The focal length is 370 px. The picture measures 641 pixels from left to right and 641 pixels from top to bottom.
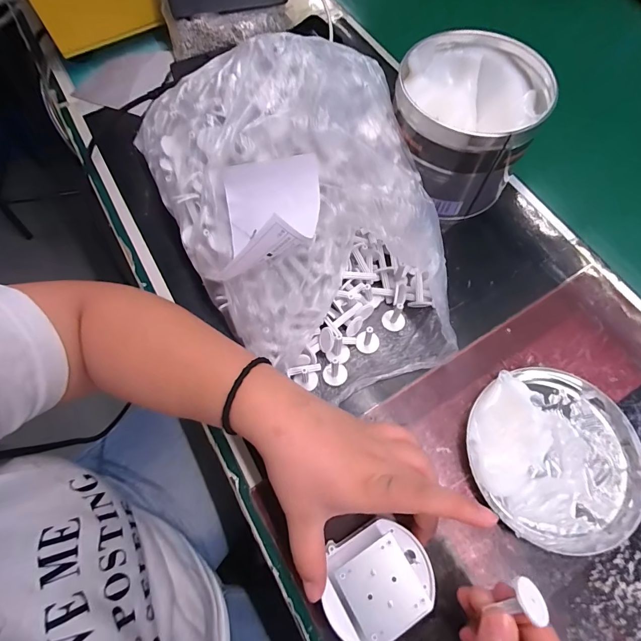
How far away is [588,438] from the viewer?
0.294 m

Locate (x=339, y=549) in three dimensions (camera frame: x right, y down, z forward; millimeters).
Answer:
(13, 148, 241)

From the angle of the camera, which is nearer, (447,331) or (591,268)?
(447,331)

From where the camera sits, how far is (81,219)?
1216mm

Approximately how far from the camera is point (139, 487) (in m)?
0.413

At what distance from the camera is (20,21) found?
48.7 cm

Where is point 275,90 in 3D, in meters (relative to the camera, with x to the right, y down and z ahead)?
(-0.034, -0.175, 0.284)

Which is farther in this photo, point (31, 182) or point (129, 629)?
point (31, 182)

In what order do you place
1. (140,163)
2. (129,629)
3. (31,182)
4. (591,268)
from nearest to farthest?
(129,629) → (591,268) → (140,163) → (31,182)

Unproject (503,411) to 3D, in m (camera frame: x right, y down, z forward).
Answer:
(0.139, 0.070, 0.284)

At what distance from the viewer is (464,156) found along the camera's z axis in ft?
1.022

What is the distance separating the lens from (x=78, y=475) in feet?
0.880

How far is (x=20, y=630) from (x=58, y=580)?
1.01 inches

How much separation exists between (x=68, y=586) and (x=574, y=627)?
0.321 m

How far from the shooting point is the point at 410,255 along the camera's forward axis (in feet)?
0.947

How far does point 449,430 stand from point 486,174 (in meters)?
0.217

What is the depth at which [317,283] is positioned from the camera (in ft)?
1.024

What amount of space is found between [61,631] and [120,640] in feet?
0.130

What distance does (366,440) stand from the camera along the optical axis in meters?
0.243

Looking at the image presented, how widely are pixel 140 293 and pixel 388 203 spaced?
0.670 ft

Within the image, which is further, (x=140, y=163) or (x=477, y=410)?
(x=140, y=163)

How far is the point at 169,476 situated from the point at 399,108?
44.8 cm

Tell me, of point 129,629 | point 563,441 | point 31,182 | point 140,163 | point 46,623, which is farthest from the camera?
point 31,182
